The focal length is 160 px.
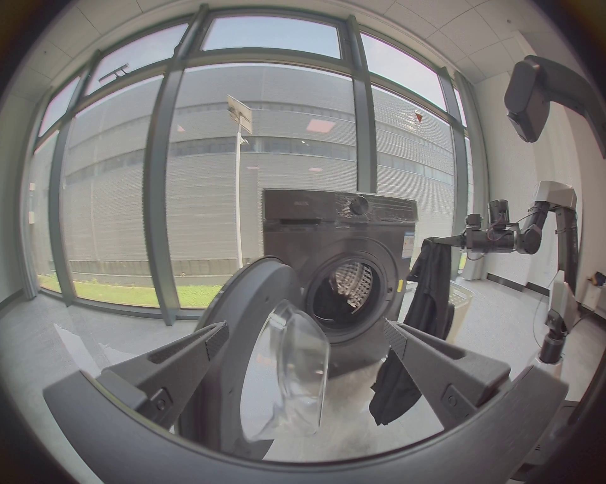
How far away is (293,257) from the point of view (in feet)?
1.614

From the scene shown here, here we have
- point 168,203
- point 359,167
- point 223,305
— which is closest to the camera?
point 223,305

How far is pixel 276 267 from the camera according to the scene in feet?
0.905

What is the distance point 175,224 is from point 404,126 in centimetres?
203.8

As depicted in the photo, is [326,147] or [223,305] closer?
[223,305]

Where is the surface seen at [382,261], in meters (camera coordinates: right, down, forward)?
(0.299, 0.073, 0.580)

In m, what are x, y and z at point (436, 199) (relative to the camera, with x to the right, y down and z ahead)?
(1.405, -0.445, 1.397)

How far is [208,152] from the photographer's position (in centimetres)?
92.1

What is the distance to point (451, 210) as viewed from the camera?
59.17 inches

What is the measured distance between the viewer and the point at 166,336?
81.2 centimetres

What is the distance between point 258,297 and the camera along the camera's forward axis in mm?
209

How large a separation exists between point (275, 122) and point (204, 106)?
0.543 metres

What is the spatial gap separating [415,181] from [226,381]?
174.6cm

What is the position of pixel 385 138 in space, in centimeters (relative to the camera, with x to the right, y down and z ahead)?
(68.8, -85.4, 113.0)

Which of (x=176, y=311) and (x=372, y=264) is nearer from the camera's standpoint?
(x=372, y=264)

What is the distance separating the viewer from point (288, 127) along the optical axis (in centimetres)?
99.5

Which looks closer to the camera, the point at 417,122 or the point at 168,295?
the point at 168,295

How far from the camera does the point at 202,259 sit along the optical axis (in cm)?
104.4

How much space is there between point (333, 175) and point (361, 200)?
715 mm

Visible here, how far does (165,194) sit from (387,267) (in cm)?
137.7

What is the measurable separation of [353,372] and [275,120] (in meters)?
1.592

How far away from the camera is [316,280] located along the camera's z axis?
530 millimetres

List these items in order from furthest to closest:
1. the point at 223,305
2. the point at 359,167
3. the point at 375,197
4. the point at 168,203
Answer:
the point at 359,167 > the point at 168,203 > the point at 375,197 > the point at 223,305
